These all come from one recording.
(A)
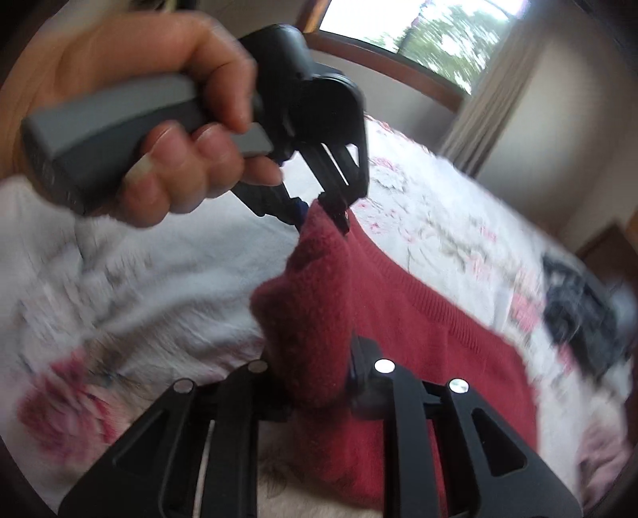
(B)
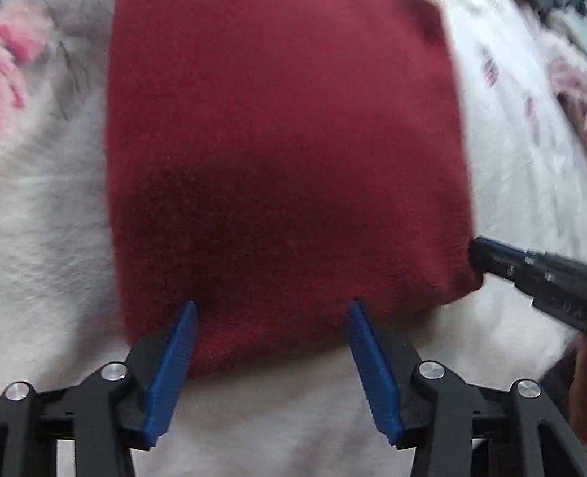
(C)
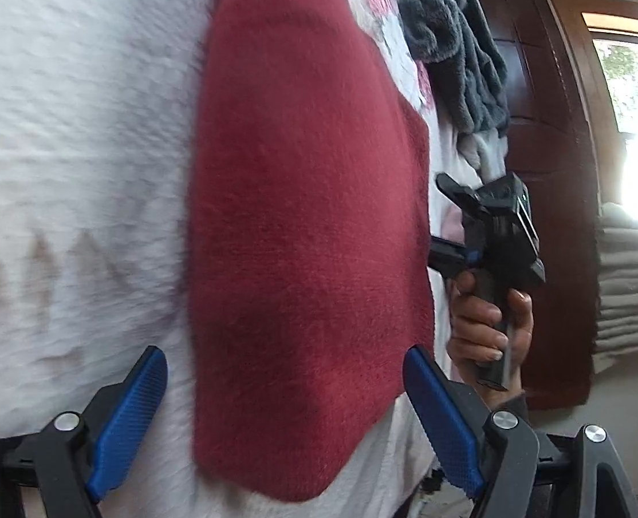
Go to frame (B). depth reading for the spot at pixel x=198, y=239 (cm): 11.0
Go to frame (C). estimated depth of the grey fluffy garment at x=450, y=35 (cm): 48.4
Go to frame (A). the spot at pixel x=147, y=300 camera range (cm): 19.3
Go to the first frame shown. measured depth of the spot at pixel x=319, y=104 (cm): 11.3
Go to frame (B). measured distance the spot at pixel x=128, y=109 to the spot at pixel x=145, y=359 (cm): 8.0
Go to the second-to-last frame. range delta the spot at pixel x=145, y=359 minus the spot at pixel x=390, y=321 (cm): -11.4
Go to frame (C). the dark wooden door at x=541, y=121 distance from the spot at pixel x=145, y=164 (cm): 131.9
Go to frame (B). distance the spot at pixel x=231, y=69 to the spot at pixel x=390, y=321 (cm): 15.7
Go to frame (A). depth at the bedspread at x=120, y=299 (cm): 17.7
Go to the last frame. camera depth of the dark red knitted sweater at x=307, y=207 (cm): 12.1
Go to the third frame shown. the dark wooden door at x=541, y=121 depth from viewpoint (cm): 99.8
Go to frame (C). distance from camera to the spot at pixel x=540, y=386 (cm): 99.2
